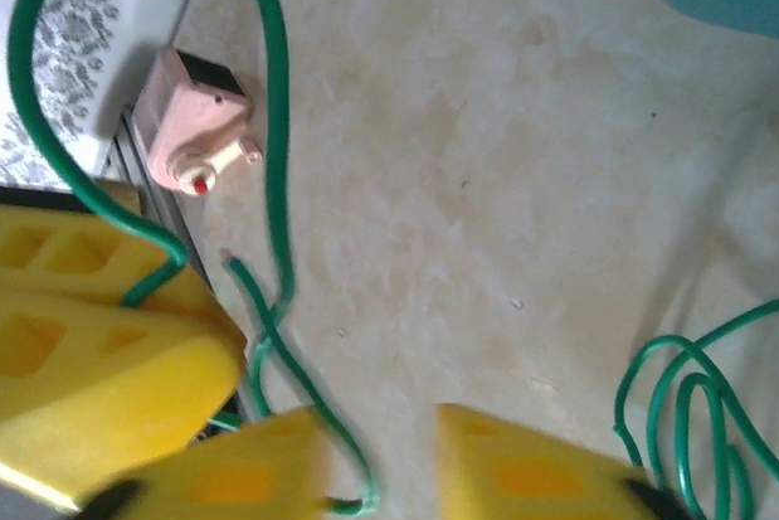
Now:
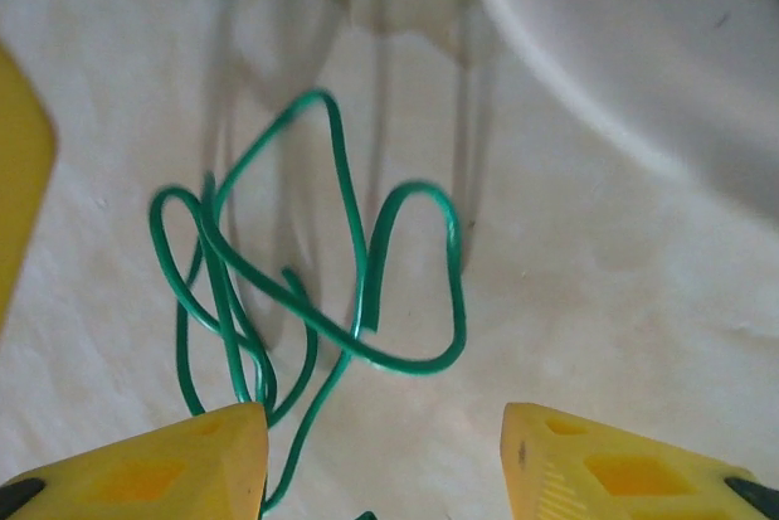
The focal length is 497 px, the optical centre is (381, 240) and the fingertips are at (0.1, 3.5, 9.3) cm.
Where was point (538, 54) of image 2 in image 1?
out of view
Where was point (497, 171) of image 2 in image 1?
out of view
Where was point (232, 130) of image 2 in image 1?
[695, 293]
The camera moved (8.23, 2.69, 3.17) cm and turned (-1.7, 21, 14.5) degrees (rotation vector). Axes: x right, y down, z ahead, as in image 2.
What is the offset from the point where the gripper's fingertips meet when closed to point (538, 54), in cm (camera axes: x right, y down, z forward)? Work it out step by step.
Match in image 1: out of view, so can't triangulate
Depth: about 11.1 cm
Right of the camera = (x - centre x) * depth / focal length = (538 - 381) * 11.1 / 497 = 3.5 cm
Down from the camera = (y - centre y) * depth / focal length = (54 - 240) * 11.1 / 497 = -4.2 cm
Offset = (right, down, depth) - fingertips = (3.5, -4.2, 11.1) - (0.1, 3.5, 9.3) = (3.4, -7.7, 1.8) cm
Between the fingers? no
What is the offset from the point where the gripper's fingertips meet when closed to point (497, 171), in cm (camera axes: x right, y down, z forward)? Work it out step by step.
Match in image 1: out of view, so can't triangulate
Depth: about 11.7 cm
Right of the camera = (x - centre x) * depth / focal length = (497 - 381) * 11.7 / 497 = 2.7 cm
Down from the camera = (y - centre y) * depth / focal length = (171 - 240) * 11.7 / 497 = -1.6 cm
Offset = (right, down, depth) - fingertips = (2.7, -1.6, 11.7) - (0.1, 3.5, 9.3) = (2.6, -5.1, 2.4) cm
Between the fingers? no
